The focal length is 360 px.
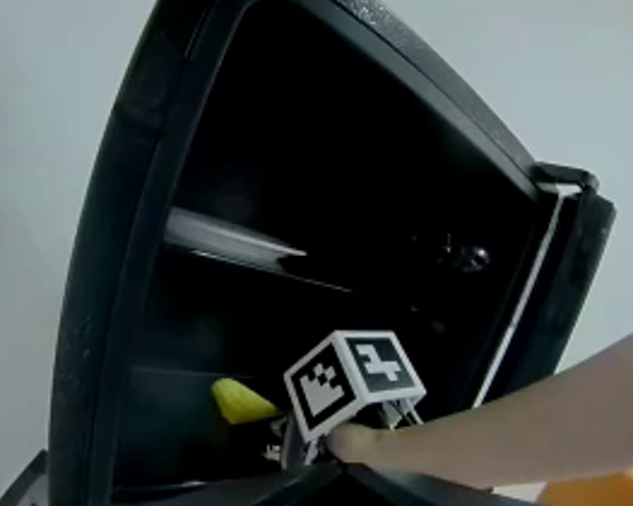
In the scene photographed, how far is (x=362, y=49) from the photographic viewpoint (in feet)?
0.581

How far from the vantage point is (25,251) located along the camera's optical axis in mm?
633

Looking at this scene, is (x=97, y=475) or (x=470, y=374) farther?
(x=470, y=374)

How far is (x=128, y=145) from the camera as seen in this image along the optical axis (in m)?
0.133

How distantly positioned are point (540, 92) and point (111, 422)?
1156mm

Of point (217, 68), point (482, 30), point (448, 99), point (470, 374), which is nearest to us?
point (217, 68)

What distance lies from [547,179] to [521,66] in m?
0.776

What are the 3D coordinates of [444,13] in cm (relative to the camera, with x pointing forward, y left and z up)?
(81.2, -31.5, 61.7)

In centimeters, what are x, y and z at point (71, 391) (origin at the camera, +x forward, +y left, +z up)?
(14.1, 11.2, -6.1)

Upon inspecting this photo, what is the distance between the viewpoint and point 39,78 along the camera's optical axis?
54.3 cm

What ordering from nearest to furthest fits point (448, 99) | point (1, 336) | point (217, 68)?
point (217, 68)
point (448, 99)
point (1, 336)

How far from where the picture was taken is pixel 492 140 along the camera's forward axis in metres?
0.253

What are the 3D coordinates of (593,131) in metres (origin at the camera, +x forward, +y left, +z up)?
(0.929, -0.845, 0.392)

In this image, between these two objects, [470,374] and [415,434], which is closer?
[415,434]

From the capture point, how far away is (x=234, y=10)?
14.0 centimetres

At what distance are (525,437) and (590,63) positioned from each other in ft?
3.996

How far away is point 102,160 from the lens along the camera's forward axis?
0.428 feet

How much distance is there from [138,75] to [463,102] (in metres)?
0.194

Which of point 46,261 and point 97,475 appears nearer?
point 97,475

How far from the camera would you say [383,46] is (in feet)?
0.599

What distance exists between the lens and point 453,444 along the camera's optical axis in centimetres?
22.7

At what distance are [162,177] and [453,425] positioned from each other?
24.3 centimetres

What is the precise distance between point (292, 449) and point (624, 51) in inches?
58.74
